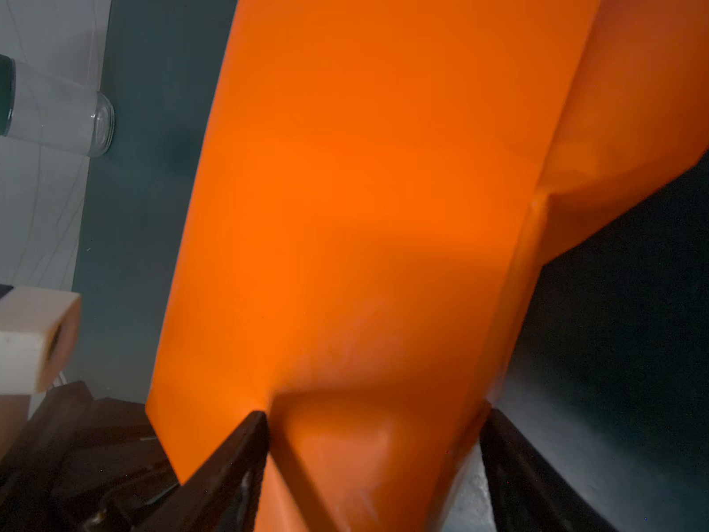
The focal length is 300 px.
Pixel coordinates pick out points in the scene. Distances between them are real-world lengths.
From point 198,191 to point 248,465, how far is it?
0.308 ft

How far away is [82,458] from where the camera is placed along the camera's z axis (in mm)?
140

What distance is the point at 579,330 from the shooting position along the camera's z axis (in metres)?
0.111

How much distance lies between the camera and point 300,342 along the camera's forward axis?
8.8 centimetres

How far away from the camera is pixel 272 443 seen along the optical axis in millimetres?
93

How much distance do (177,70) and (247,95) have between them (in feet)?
0.960

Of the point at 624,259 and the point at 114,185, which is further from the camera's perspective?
the point at 114,185

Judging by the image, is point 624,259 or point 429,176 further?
point 624,259

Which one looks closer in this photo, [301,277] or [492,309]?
[492,309]

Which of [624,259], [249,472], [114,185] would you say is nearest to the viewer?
[249,472]

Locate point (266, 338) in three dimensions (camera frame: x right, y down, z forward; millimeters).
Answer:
(-27, 21, 96)

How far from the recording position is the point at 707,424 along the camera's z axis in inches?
3.57

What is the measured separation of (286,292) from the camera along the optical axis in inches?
3.60

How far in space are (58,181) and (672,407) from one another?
2.293 ft

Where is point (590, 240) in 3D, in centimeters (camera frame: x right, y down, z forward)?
(9.2, -0.9, 10.9)

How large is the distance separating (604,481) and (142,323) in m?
0.400

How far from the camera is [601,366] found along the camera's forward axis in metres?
0.107

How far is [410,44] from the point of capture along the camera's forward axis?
0.069 metres

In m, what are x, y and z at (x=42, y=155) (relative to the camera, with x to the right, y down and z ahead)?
(-0.458, -0.153, 0.464)

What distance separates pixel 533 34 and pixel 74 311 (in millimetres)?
179

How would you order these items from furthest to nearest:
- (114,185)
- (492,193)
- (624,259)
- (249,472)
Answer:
(114,185), (624,259), (249,472), (492,193)

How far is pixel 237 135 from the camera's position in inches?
4.28

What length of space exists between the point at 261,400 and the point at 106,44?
0.620 metres
